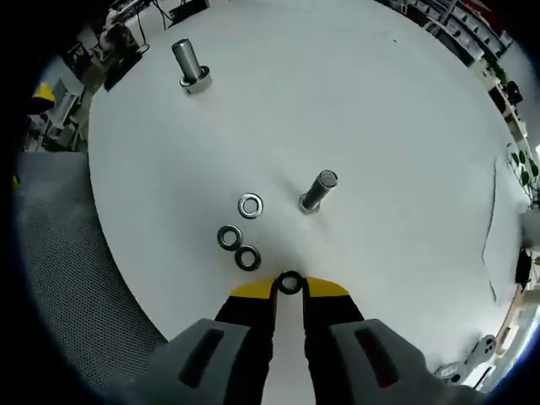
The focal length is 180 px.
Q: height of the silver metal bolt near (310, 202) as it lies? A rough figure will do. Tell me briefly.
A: It's 6 cm tall.
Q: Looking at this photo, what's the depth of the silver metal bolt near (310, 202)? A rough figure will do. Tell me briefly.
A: It's about 11 cm away.
